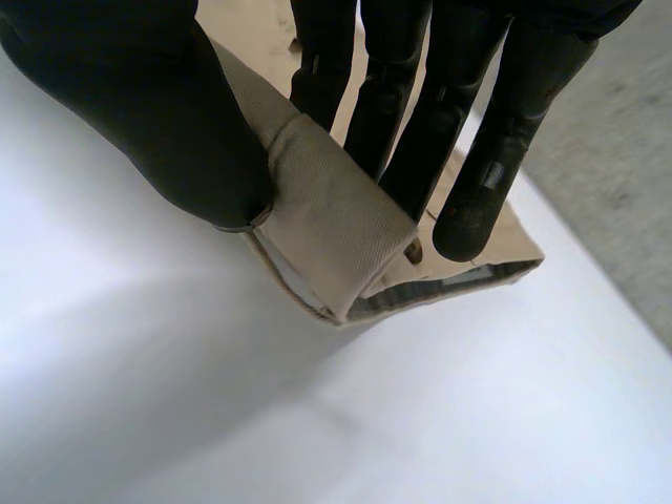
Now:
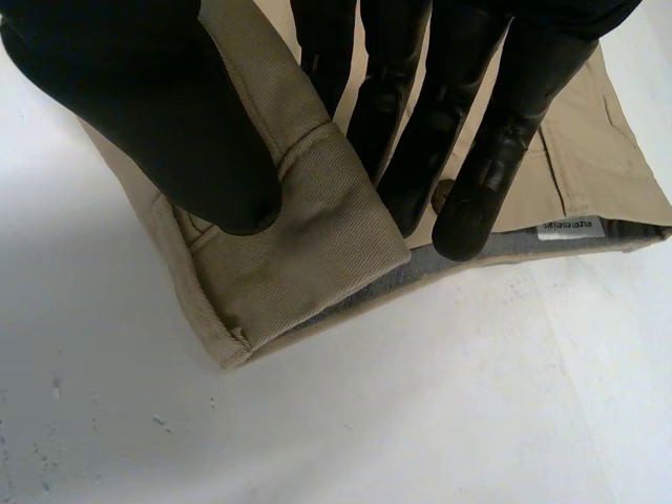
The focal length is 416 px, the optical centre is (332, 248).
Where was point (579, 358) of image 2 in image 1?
out of view
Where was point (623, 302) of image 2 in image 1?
[431, 459]
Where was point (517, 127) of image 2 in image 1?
on the gripper
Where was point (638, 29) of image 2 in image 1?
hidden
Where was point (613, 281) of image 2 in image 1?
[416, 436]
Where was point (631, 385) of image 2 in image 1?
out of view
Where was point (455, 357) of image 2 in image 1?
out of view
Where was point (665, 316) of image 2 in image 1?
[488, 450]
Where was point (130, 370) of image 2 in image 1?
out of view
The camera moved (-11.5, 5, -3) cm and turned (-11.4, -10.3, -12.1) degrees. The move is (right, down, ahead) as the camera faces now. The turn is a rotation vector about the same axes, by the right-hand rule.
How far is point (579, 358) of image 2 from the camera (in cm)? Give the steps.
Match in image 1: out of view, so can't triangulate
Depth ≈ 23.3 cm
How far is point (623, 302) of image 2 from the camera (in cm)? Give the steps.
Match in image 1: (431, 459)
Lens distortion: small
Without the rotation = (431, 459) rotated by (11.4, 10.3, 12.1) degrees = (465, 394)
Disparity in x = 465 − 623 = -158 px
Pixels from centre = 465 − 332 = 133 px
Depth = (focal length × move right − pixels from centre × move ahead) ÷ disparity = (416 × (-11.5) − 133 × (-3)) ÷ (-158) = (-4784 − (-399)) ÷ (-158) = -4385 ÷ (-158) = 27.8 cm
